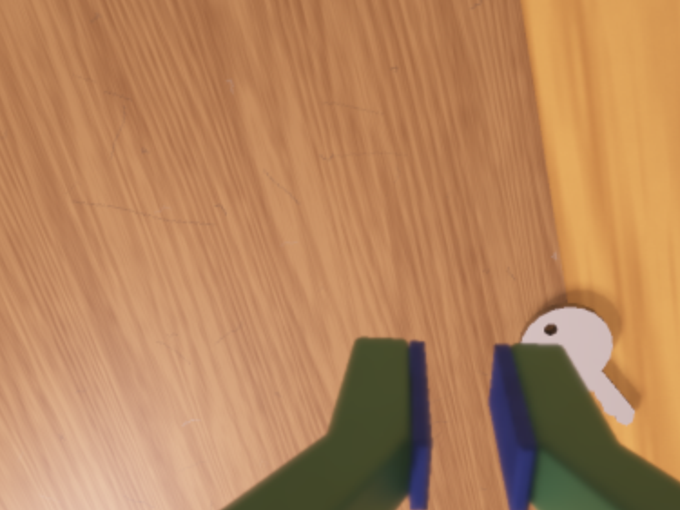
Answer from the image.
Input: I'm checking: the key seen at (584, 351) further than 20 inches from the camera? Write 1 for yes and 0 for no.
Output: 0
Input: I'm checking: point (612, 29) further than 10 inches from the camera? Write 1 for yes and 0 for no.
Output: 0
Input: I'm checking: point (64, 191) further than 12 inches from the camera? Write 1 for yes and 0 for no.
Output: 0
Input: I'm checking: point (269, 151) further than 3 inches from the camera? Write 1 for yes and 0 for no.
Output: 1
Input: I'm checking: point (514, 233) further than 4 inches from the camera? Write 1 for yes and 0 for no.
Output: 1
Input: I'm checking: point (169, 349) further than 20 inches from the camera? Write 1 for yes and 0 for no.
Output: 0
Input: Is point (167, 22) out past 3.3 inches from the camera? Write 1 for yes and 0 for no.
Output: 1
